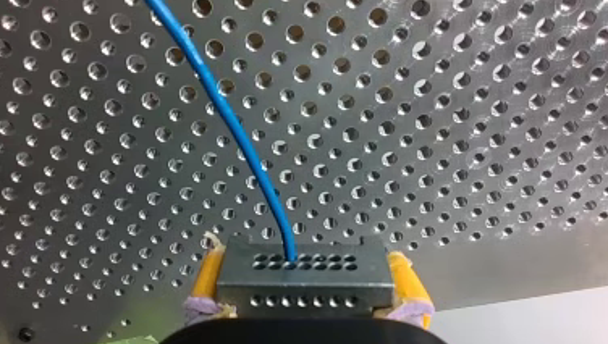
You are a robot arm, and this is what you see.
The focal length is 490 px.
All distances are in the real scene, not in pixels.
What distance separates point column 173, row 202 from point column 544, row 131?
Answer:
0.217m
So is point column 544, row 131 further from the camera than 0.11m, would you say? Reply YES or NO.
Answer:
YES
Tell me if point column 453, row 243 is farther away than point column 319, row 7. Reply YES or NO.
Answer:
YES
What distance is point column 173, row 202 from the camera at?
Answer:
0.291m
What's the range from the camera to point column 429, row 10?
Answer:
0.237m
